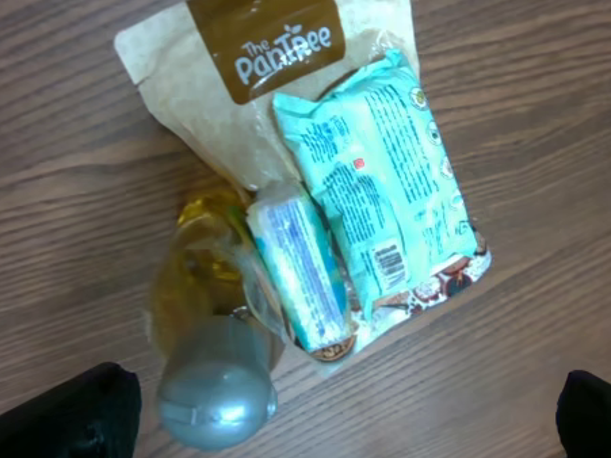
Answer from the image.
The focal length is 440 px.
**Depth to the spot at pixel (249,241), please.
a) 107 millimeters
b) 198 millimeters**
b)

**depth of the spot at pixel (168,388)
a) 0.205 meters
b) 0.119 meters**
b)

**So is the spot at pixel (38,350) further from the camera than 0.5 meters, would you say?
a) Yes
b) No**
b)

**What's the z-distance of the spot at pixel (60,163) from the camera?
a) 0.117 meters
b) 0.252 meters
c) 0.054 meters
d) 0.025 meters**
b)

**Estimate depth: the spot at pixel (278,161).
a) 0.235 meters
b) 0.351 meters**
a)

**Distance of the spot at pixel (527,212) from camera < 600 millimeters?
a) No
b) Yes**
b)

